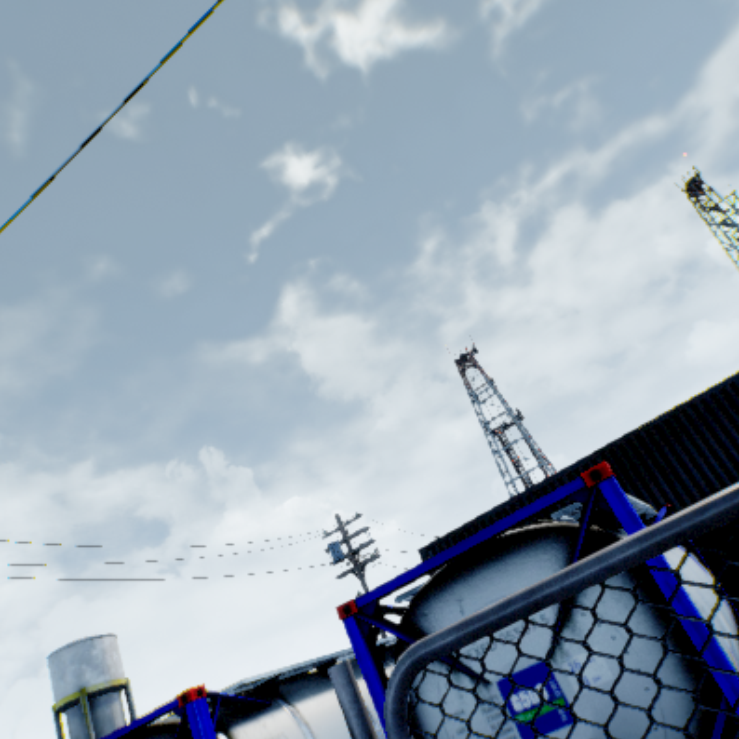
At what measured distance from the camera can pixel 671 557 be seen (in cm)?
651

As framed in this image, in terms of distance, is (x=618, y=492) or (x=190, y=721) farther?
(x=190, y=721)

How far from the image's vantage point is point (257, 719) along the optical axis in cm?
731

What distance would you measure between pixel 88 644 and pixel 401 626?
3903cm

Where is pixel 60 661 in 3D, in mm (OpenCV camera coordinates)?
(-19283, 18583, 36119)

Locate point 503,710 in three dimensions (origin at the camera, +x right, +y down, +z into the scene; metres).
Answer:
(0.34, 0.88, 1.45)

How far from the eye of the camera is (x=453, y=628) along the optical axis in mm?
1539

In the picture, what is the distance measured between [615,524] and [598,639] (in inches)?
61.2

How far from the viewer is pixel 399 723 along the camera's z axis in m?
1.55

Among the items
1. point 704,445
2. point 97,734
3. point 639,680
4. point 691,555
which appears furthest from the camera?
point 97,734

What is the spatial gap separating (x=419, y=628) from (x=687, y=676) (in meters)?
2.28

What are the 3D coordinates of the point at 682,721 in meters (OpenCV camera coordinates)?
(2.36, 2.68, 4.26)

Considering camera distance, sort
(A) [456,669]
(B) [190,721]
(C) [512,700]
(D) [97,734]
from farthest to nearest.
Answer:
(D) [97,734] > (B) [190,721] > (A) [456,669] > (C) [512,700]

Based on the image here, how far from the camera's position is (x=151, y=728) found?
273 inches

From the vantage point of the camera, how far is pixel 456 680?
508 cm

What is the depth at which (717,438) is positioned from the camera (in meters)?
17.0

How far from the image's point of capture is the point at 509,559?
207 inches

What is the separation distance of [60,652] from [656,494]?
36.6 m

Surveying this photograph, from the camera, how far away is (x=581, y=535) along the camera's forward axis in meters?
4.85

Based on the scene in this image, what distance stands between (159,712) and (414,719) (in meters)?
3.22

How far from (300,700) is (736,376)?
15.4m

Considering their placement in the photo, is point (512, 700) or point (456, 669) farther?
point (456, 669)

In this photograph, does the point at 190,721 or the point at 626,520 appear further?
the point at 190,721
